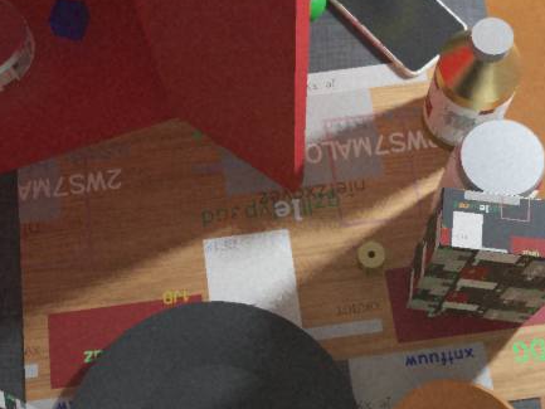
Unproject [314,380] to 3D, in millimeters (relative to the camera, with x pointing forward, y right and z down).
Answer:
(746, 32, 136)

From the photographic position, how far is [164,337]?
75.9cm

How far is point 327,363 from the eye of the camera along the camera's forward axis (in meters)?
0.748

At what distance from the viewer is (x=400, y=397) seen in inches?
29.64

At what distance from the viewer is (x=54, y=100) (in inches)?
32.79

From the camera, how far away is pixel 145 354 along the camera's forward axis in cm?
75.5

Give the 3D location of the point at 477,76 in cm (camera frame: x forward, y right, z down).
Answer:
(70.6, 15.2, -9.5)

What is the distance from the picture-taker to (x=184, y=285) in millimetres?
784

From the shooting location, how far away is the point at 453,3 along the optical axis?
0.865 m

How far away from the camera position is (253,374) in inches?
29.77

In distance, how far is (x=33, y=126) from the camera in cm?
82.5
